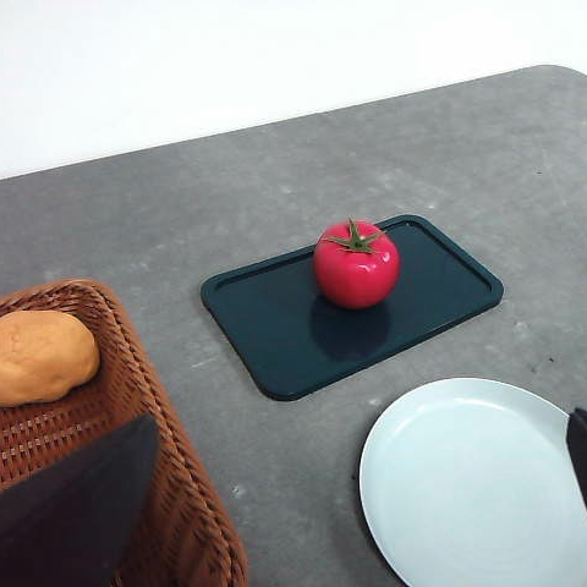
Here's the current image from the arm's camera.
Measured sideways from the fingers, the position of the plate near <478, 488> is 3.2 in right.
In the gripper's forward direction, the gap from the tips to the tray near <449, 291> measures 16.5 in.
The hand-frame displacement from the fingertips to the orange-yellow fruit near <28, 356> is 8.9 in left, 3.9 in down and 9.0 in forward.
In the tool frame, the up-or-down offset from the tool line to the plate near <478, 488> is 7.9 in down.
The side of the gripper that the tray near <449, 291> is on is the right.
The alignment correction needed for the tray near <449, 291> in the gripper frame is 3.3 in right and 4.8 in down.
